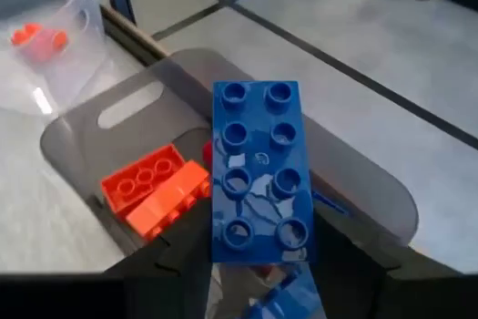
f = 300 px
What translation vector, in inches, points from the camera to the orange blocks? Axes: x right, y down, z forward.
(-2.1, 0.7, 8.6)
